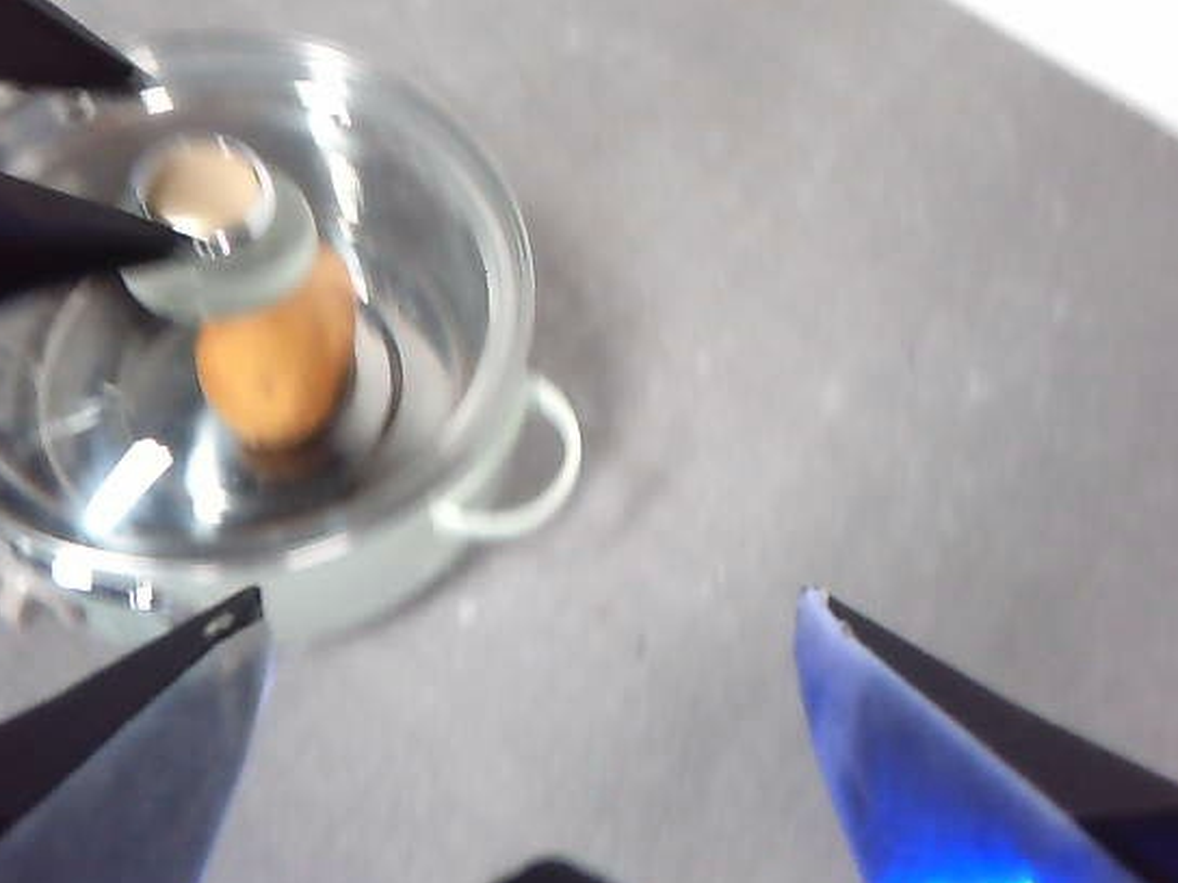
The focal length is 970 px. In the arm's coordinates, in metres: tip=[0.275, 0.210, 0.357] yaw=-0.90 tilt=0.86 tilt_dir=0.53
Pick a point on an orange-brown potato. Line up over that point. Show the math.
Orange-brown potato: pixel (273, 366)
Where the gripper would land: (404, 831)
Offset right in the image: about -0.071 m
Offset up in the image: about 0.168 m
Image right, in the arm's axes = (cos(yaw), sin(yaw)) = (cos(-0.90), sin(-0.90)) = (0.622, -0.783)
Image up, in the arm's axes = (-sin(yaw), cos(yaw)) = (0.783, 0.622)
Move = offset right * image right + offset up * image up = -0.071 * (0.622, -0.783) + 0.168 * (0.783, 0.622) = (0.087, 0.160) m
Goal = tip + move = (0.275, 0.210) + (0.087, 0.160) = (0.362, 0.370) m
Length of the move = sqrt(0.087^2 + 0.160^2) = 0.182 m
Lined up before the move (within 0.02 m)? 0.182 >= 0.02, so no
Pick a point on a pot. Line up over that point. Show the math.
Pot: pixel (401, 552)
Where the gripper would land: (404, 831)
Offset right in the image: about -0.013 m
Offset up in the image: about 0.092 m
Image right, in the arm's axes = (cos(yaw), sin(yaw)) = (cos(-0.90), sin(-0.90)) = (0.622, -0.783)
Image up, in the arm's axes = (-sin(yaw), cos(yaw)) = (0.783, 0.622)
Move = offset right * image right + offset up * image up = -0.013 * (0.622, -0.783) + 0.092 * (0.783, 0.622) = (0.064, 0.067) m
Goal = tip + move = (0.275, 0.210) + (0.064, 0.067) = (0.339, 0.277) m
Length of the move = sqrt(0.064^2 + 0.067^2) = 0.093 m
Lined up before the move (within 0.02 m)? 0.093 >= 0.02, so no
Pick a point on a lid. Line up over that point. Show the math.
Lid: pixel (410, 211)
Where the gripper would land: (404, 831)
Offset right in the image: about -0.022 m
Offset up in the image: about 0.243 m
Image right, in the arm's axes = (cos(yaw), sin(yaw)) = (cos(-0.90), sin(-0.90)) = (0.622, -0.783)
Image up, in the arm's axes = (-sin(yaw), cos(yaw)) = (0.783, 0.622)
Move = offset right * image right + offset up * image up = -0.022 * (0.622, -0.783) + 0.243 * (0.783, 0.622) = (0.177, 0.168) m
Goal = tip + move = (0.275, 0.210) + (0.177, 0.168) = (0.452, 0.378) m
Length of the move = sqrt(0.177^2 + 0.168^2) = 0.244 m
Lined up before the move (within 0.02 m)? 0.244 >= 0.02, so no
